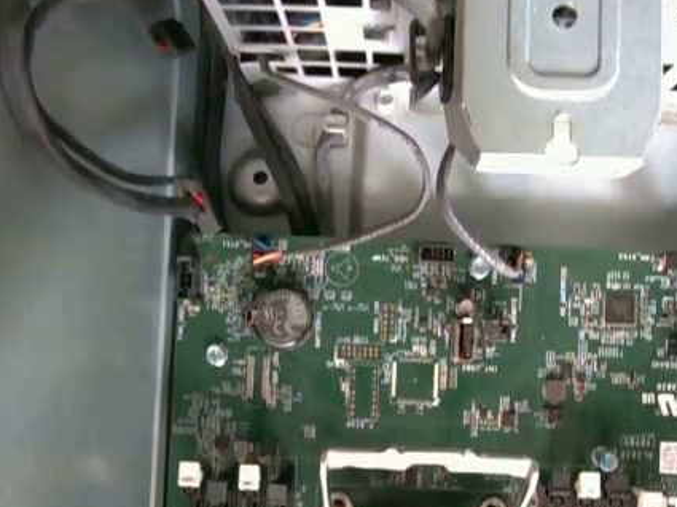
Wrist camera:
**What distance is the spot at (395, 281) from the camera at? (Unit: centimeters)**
23.1 cm.

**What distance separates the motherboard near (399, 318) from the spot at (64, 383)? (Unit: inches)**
4.5 in.

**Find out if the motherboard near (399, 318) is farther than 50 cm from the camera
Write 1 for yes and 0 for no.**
0

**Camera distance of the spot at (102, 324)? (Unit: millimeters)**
184 mm.

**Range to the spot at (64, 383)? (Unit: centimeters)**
16.2 cm.

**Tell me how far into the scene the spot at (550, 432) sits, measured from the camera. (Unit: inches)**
8.6 in.

